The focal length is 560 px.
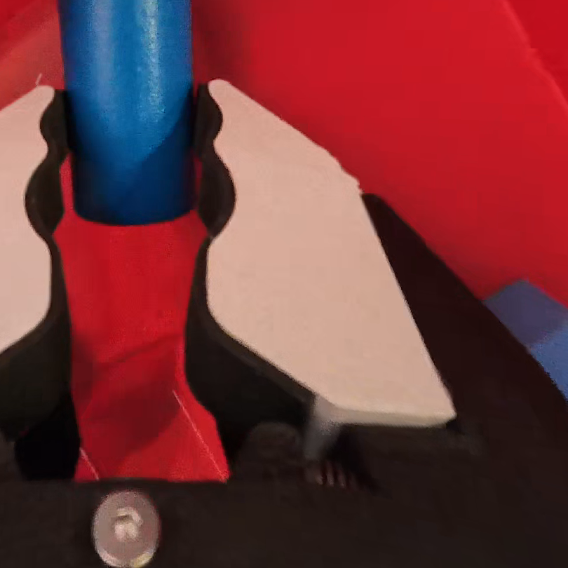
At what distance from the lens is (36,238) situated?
0.078 metres

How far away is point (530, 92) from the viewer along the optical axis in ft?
0.534

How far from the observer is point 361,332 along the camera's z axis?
79mm

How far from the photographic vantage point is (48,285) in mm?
73

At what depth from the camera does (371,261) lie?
88 mm

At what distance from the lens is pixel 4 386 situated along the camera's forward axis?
0.066m

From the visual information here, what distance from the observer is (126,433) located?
170 millimetres

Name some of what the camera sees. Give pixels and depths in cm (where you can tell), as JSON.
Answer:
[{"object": "blue cylinder", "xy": [124, 67], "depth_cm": 10.6}, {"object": "blue block", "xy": [564, 367]}]

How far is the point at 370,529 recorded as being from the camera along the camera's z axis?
0.060 m
